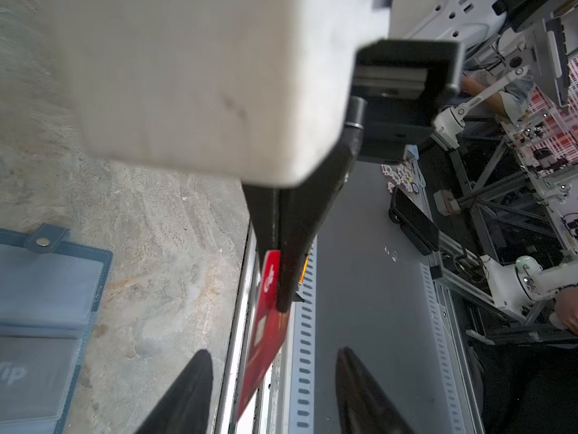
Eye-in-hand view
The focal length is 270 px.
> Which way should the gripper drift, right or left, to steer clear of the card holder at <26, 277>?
right
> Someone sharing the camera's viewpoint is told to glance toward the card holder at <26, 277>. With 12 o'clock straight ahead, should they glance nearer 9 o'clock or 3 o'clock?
9 o'clock
